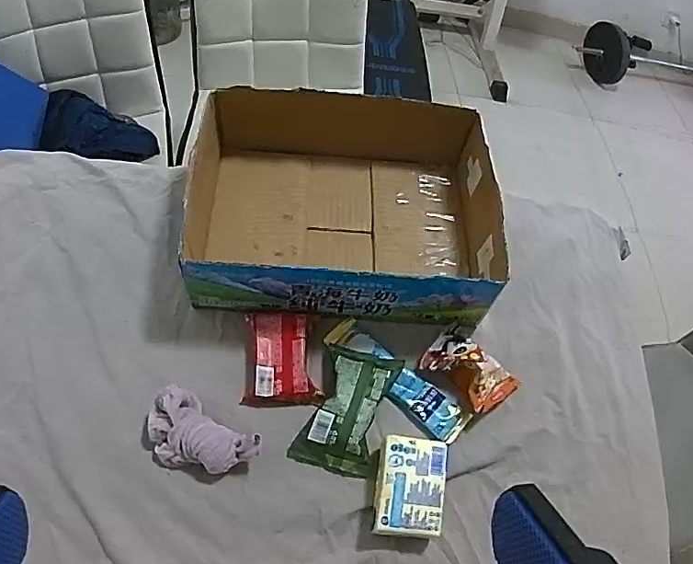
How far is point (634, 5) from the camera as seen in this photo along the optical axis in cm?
211.4

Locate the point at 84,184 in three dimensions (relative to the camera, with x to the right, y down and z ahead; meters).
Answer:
(-0.294, -0.115, 0.586)

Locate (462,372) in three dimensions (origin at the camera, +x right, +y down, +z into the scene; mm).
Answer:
(110, 82, 517)

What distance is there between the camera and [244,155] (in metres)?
0.59

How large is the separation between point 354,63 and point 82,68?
1.813ft

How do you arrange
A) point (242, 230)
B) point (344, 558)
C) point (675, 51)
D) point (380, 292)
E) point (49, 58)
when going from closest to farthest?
1. point (344, 558)
2. point (380, 292)
3. point (242, 230)
4. point (49, 58)
5. point (675, 51)

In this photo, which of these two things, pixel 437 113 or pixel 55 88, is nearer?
pixel 437 113

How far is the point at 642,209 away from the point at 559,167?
0.33 m

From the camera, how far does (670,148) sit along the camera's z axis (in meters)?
2.00

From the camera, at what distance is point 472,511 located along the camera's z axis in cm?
45.3

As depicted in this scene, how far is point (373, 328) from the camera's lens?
533mm

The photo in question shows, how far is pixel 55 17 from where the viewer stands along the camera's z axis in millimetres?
868

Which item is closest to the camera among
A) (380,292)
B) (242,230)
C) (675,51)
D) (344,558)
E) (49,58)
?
(344,558)

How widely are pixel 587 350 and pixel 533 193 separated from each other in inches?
48.43

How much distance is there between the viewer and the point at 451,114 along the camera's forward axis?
55.4cm

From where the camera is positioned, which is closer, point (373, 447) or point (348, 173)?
point (373, 447)

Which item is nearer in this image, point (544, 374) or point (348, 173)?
point (544, 374)

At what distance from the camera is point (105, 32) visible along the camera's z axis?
919mm

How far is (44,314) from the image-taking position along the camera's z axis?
494 mm

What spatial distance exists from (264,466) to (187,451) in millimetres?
66

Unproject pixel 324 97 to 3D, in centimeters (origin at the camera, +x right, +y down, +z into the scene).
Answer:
(-1.7, -18.0, 53.1)

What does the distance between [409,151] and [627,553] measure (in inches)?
18.19

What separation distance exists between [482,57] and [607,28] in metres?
0.58
